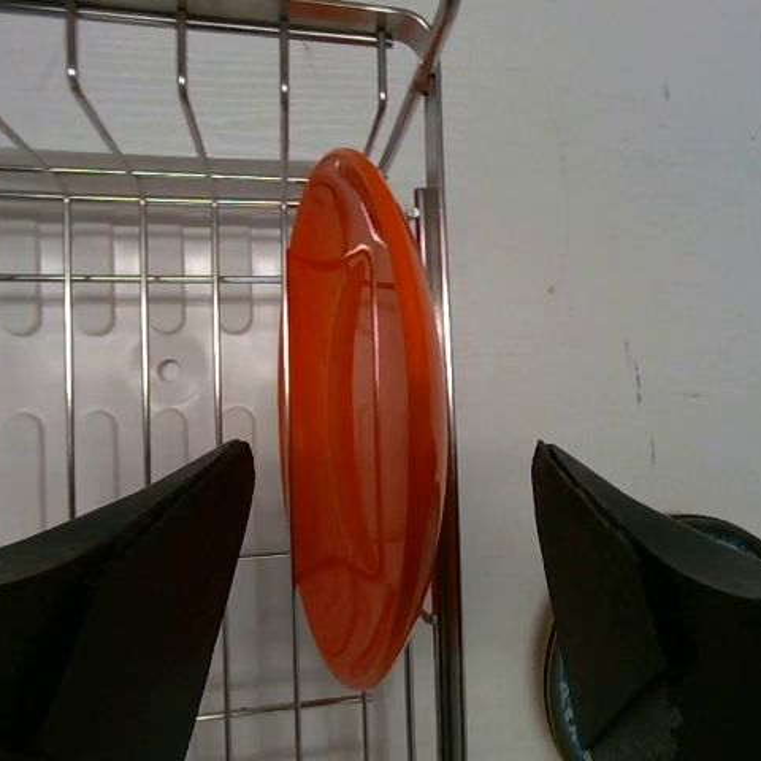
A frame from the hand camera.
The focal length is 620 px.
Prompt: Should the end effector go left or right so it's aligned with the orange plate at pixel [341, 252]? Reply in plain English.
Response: Left, that's it.

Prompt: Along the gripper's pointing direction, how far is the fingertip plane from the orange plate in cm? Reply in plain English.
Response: 4.4 centimetres or so.

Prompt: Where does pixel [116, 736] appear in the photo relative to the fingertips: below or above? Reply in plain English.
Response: Pixel [116, 736] appears below the fingertips in the photo.

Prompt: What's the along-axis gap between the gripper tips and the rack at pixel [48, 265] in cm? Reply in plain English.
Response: 11.7 centimetres from the fingertips.

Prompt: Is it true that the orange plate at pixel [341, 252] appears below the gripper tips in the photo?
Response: No.

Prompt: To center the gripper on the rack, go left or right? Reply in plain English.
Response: Left!

